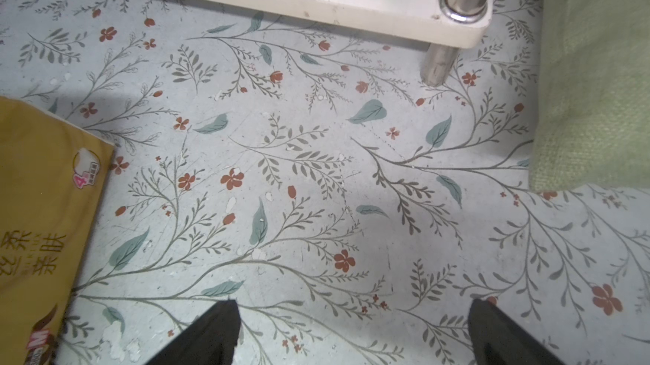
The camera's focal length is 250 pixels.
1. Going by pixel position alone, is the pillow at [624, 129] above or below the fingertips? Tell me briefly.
In the frame, the pillow at [624, 129] is above the fingertips.
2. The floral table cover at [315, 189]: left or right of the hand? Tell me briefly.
Left, judging by the image.
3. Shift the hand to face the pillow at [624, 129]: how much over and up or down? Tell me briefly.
Move 0.124 m right and 0.054 m up.
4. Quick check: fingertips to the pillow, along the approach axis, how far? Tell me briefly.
Around 0.049 m to go.
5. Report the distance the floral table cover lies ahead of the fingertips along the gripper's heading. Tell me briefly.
The floral table cover: 0.108 m.
